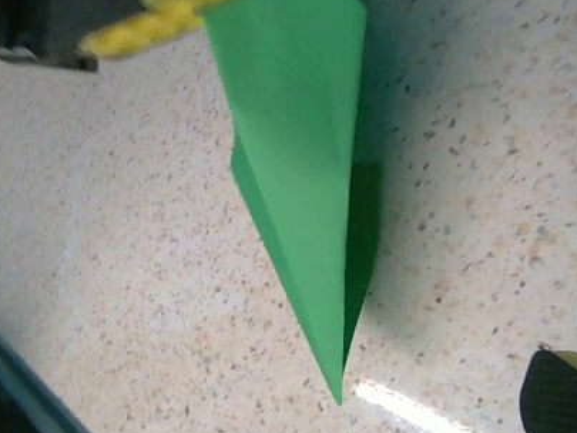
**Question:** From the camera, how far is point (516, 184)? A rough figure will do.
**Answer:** 19 centimeters.

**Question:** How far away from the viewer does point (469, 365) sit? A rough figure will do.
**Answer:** 20 centimeters.

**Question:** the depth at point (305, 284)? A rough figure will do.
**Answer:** 19 centimeters.

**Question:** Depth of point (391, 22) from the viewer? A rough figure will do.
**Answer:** 23 centimeters.

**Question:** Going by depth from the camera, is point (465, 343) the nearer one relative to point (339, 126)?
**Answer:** No.

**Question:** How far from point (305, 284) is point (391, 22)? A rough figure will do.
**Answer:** 11 centimeters.

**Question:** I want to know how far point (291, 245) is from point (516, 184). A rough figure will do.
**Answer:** 8 centimeters.

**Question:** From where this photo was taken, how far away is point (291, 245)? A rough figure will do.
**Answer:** 19 centimeters.

